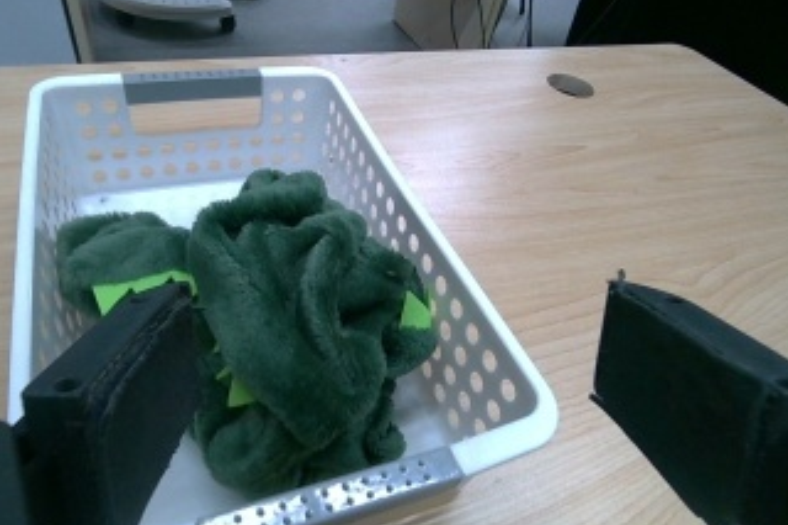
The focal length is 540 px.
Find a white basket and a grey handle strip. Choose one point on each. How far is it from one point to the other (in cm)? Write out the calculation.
White basket: at (474, 400), depth ≈ 22.8 cm
Grey handle strip: at (171, 87), depth ≈ 30.7 cm
Gap across the image ≈ 22.5 cm
Depth gap = 30.7 - 22.8 = 7.9 cm
Straight-line distance = √(gap across the image² + depth gap²) = √(22.5² + 7.9²) = 23.8 cm
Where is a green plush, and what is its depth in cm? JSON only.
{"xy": [304, 287], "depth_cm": 18.1}
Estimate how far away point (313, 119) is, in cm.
34.7
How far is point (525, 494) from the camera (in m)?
0.24
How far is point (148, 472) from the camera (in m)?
0.08
